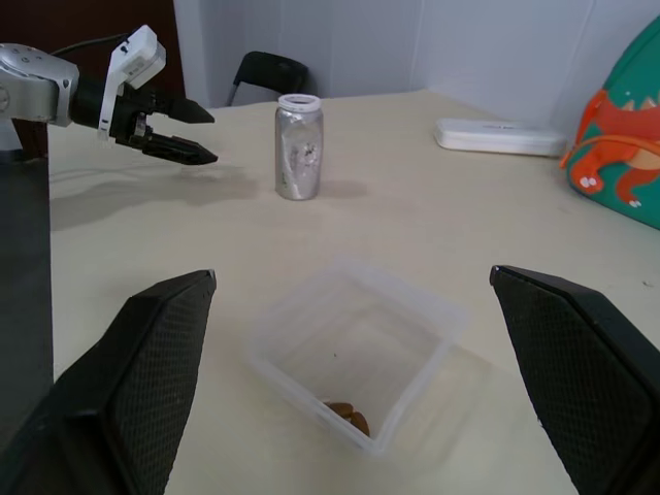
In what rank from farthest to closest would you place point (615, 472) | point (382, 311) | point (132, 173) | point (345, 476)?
1. point (132, 173)
2. point (382, 311)
3. point (345, 476)
4. point (615, 472)

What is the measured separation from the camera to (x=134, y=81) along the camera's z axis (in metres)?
0.354

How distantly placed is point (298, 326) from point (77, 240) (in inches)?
9.14

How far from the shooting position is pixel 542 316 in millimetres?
80

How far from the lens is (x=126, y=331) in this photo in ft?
0.219

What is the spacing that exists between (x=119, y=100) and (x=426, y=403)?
35.3 cm

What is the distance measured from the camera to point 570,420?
7.0cm

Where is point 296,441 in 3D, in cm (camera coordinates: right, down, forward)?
(-1.5, 11.1, 23.0)

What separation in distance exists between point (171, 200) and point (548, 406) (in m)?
0.434

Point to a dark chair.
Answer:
[265,75]

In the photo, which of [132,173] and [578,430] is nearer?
[578,430]

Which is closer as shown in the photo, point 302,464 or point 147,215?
point 302,464

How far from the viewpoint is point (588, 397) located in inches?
2.61

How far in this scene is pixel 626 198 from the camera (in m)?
0.465

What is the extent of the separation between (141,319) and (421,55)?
37.81 inches

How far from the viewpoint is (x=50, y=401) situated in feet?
0.184

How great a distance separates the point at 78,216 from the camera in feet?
1.345

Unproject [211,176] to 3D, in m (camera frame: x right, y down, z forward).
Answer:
(-0.137, -0.086, 0.500)
